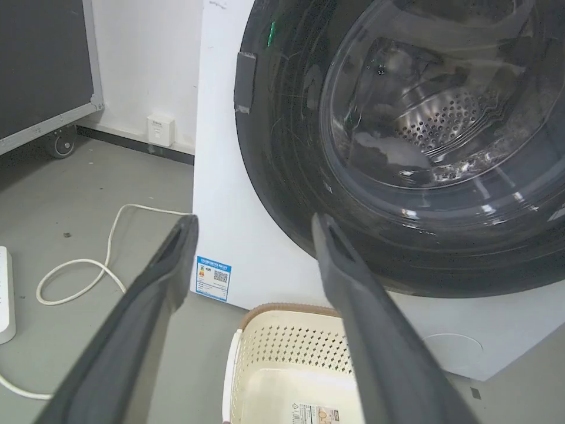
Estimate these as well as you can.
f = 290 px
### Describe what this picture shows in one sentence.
A gripper's two dark fingers reach toward a white front-loading washing machine with a round dark-rimmed door, with a cream perforated basket below and a white cable on the grey floor.

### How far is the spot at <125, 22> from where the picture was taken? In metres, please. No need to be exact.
0.84

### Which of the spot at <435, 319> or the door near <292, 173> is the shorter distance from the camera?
door near <292, 173>

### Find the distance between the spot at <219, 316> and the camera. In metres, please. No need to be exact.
0.60

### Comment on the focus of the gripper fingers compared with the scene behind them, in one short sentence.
The gripper fingers are blurry, while the scene behind them is sharper.

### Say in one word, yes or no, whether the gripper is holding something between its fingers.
No

